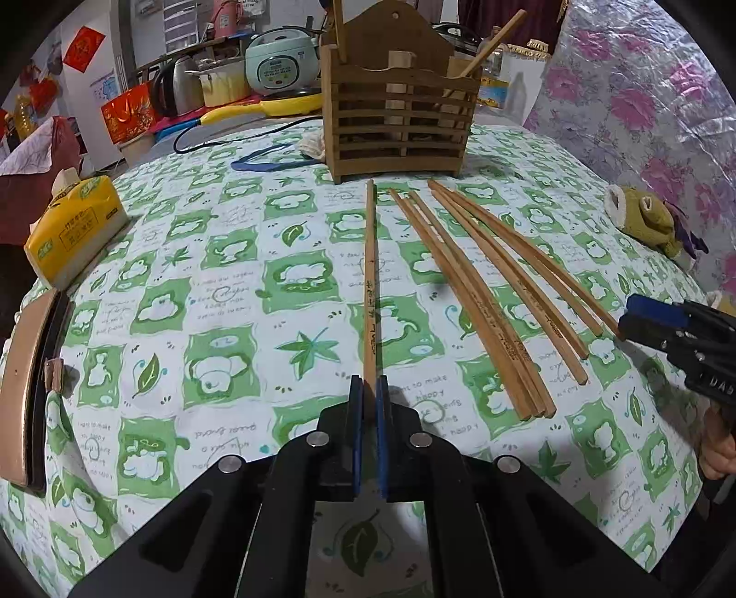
Input: Give a pixel on a wooden utensil holder, and its distance along the optical axis in inches.
Output: (x=398, y=106), 8.1 inches
Input: Give the depth of the lone chopstick relative to the camera. Measure in inches. Reply in plain English.
Output: The image puts the lone chopstick at a depth of 6.6 inches.
Input: Give me the depth of the spot at (x=411, y=535). Measure in inches. Reply in plain English.
Output: In this image, the depth of the spot at (x=411, y=535) is roughly 3.4 inches.
Input: How far off is the spot at (x=210, y=131) from whoever took this picture in inches? Reply in plain English.
Output: Looking through the camera, the spot at (x=210, y=131) is about 16.5 inches away.
Input: How far is it from the spot at (x=190, y=438) over to the worktop @ (x=221, y=295) in inches? Reply in plain English.
Output: The straight-line distance between the spot at (x=190, y=438) and the worktop @ (x=221, y=295) is 3.5 inches.
